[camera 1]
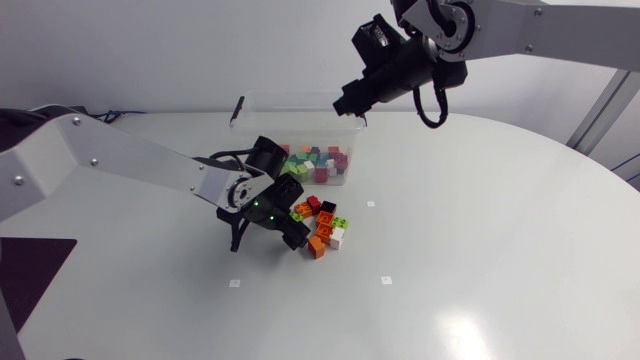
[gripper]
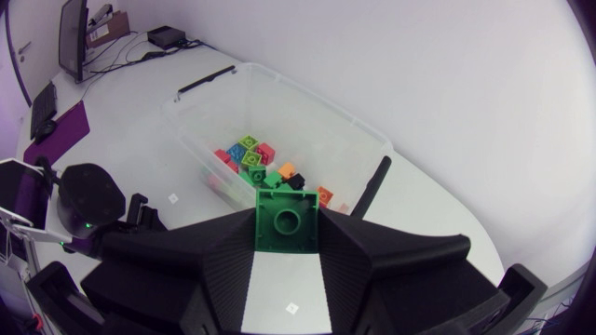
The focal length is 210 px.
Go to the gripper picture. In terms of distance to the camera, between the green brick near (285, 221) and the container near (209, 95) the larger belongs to the container.
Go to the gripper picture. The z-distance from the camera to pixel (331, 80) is 549 mm.
